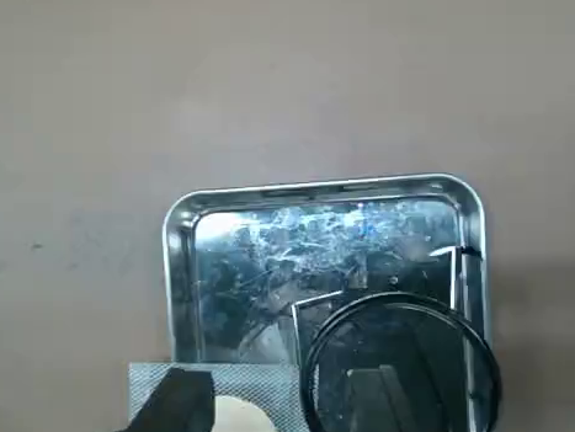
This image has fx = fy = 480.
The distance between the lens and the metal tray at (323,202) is 31.6 cm.
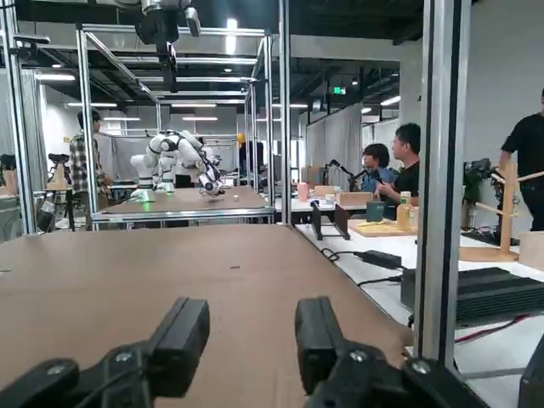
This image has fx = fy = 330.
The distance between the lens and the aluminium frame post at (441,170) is 42.0 cm.
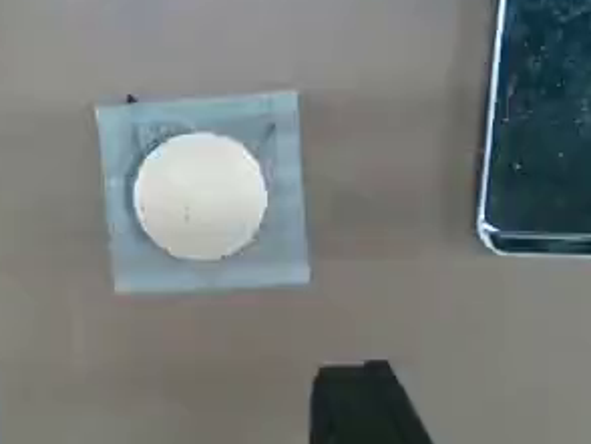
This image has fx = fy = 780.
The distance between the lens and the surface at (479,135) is 62.3 cm.
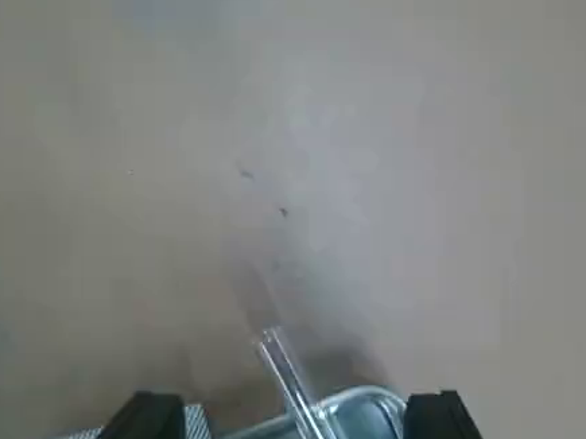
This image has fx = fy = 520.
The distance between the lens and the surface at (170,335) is 31.9 cm.
